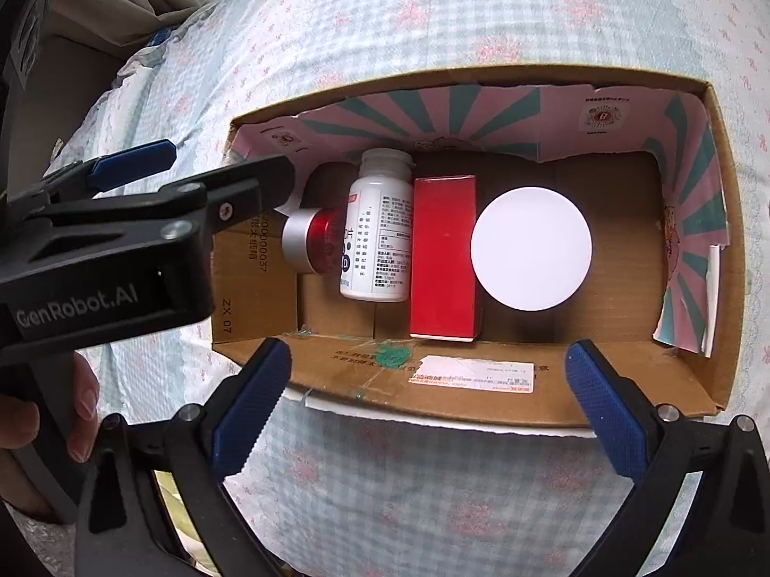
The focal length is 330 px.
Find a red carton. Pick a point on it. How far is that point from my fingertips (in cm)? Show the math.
Where the fingertips would meet: pixel (428, 340), depth ≈ 12.9 cm
Red carton: pixel (444, 259), depth ≈ 20.1 cm
Forward = object depth - fingertip depth = 20.1 - 12.9 = 7.2 cm
Right of the fingertips ≈ 1.1 cm
Down from the fingertips ≈ -3.1 cm
Straight-line distance = sqrt(forward^2 + right^2 + down^2) = sqrt(7.2^2 + 1.1^2 + (-3.1)^2) = 7.9 cm
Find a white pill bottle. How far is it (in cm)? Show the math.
Position in the image: (380, 232)
Edge pixels: (373, 302), (383, 148)
Size in the image = sqrt((383 - 373)^2 + (302 - 148)^2) = 154 px
Real size ≈ 10.6 cm
Distance from the camera = focal length * real size / size in the image = 330 * 10.6 / 154 = 22.7 cm
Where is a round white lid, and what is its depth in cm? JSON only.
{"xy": [532, 248], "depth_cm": 17.0}
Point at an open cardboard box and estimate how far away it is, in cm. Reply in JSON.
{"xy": [686, 386], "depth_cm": 11.7}
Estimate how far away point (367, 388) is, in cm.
15.8
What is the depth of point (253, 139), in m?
0.215
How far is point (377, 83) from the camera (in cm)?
16.1
